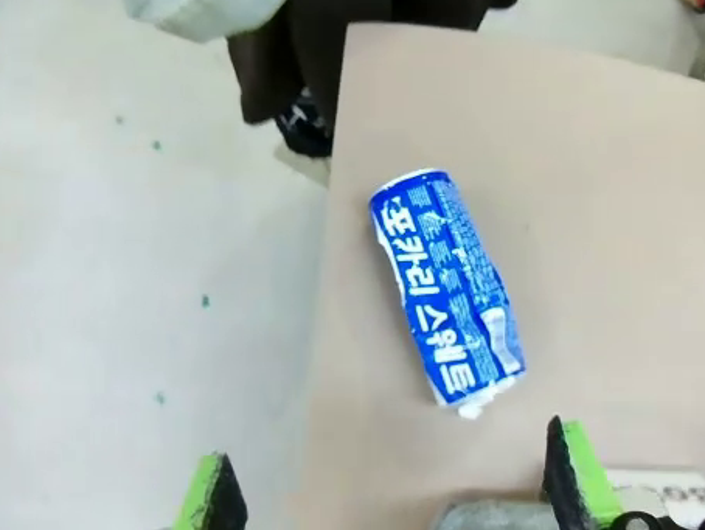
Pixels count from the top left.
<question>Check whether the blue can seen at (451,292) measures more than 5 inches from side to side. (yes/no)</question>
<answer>no</answer>
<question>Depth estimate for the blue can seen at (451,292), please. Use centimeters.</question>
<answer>30.1</answer>
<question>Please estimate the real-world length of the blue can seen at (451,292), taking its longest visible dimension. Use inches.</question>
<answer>5.1</answer>
